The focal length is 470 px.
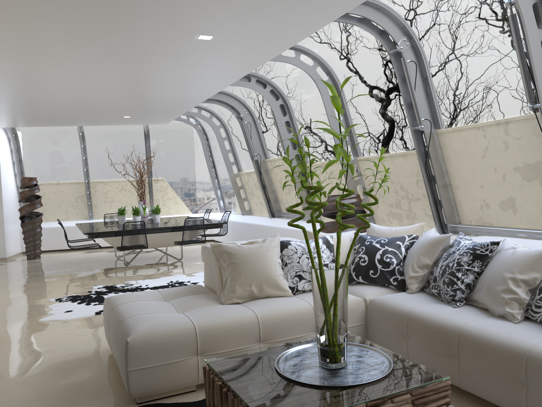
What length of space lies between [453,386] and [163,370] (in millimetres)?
1912

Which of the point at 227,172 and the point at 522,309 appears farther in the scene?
the point at 227,172

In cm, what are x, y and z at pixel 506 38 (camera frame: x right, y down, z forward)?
(213, -149, 425)

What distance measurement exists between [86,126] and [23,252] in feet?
11.4

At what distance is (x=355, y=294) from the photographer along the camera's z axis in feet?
12.8

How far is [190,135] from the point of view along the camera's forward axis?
39.7 ft

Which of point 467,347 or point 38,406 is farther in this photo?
point 38,406

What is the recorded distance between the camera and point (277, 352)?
2689 mm

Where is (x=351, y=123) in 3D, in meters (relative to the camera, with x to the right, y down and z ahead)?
(1.15, -1.13, 6.67)

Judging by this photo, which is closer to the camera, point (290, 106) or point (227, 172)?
point (290, 106)

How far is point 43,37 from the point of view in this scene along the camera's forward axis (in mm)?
4506

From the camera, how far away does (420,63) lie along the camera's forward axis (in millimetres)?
5175

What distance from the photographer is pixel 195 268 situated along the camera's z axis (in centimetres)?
820

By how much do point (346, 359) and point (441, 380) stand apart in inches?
18.6

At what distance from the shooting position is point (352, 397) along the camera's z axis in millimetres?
2088

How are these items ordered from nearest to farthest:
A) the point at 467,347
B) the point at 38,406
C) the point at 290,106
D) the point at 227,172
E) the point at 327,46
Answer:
the point at 467,347 < the point at 38,406 < the point at 327,46 < the point at 290,106 < the point at 227,172

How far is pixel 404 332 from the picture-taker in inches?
131

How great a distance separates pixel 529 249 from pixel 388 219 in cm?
347

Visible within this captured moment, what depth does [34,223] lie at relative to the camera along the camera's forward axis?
10294 mm

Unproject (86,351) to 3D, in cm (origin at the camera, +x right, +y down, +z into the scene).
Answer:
(-163, 130, 413)

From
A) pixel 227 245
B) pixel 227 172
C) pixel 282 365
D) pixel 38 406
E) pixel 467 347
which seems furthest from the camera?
pixel 227 172

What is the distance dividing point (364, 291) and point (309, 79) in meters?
4.11

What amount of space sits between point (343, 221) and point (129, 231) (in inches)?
145
